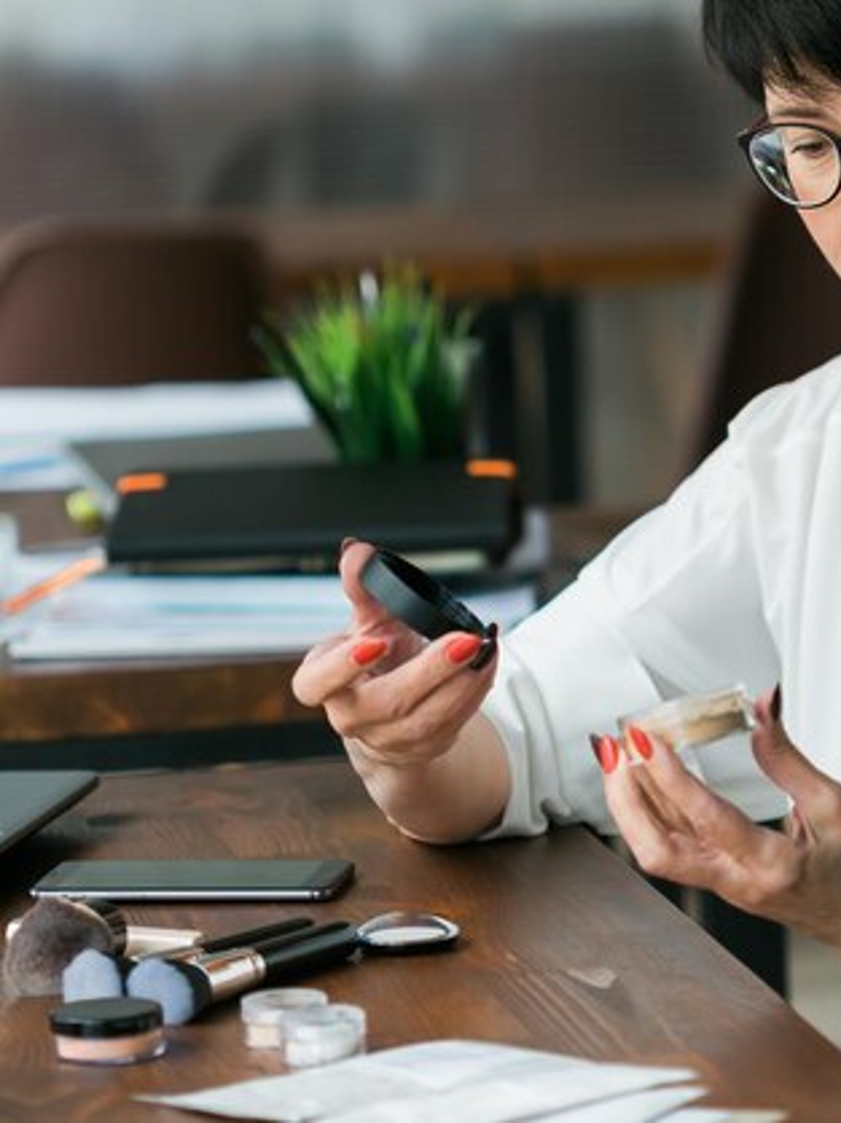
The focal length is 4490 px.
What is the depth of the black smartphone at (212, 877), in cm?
198.7
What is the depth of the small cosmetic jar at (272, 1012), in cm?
175.9
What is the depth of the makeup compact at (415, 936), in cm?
189.2
